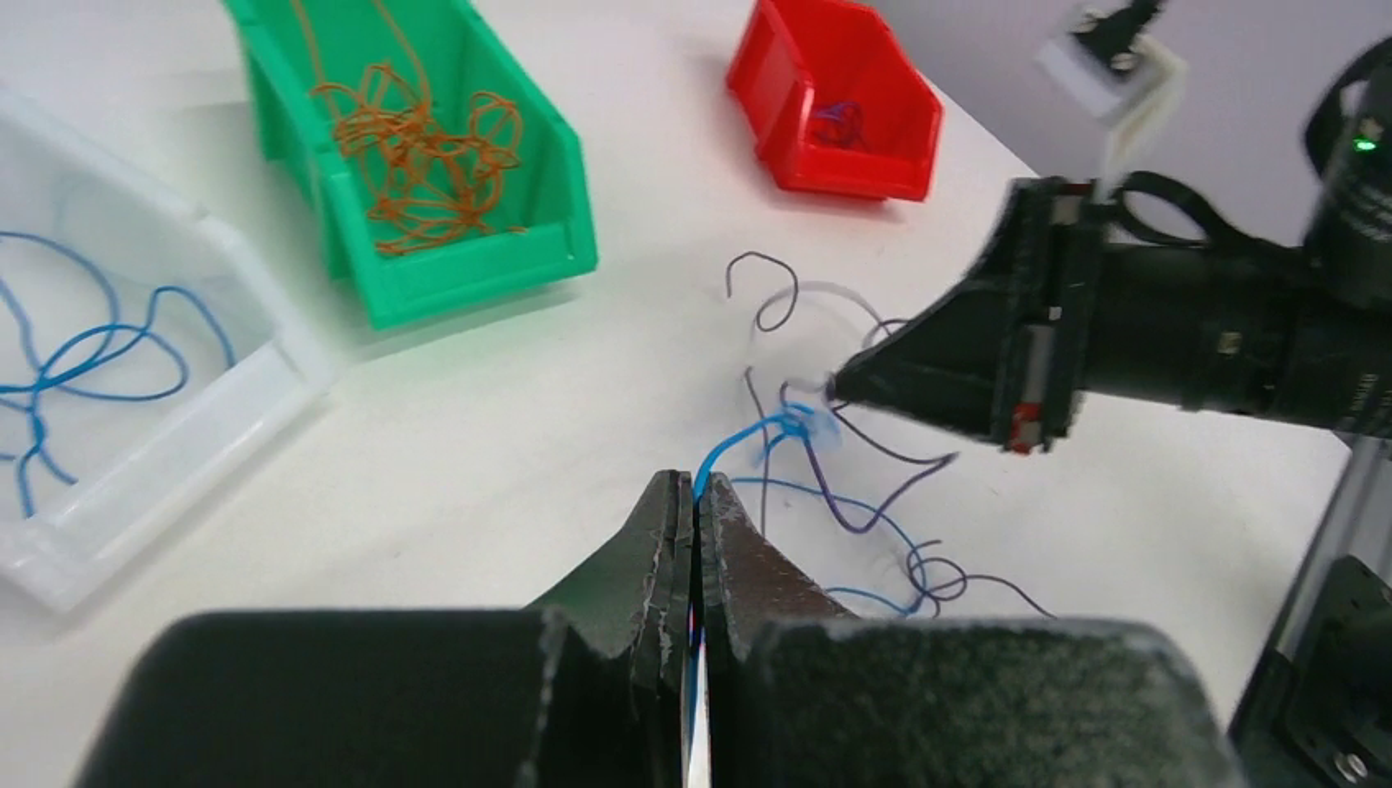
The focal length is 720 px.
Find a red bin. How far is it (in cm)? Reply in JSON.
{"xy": [842, 107], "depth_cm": 58.1}
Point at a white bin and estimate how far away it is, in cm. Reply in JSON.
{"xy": [146, 452], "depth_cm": 23.7}
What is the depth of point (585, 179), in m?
0.361
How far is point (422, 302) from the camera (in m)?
0.324
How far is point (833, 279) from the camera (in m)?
0.488
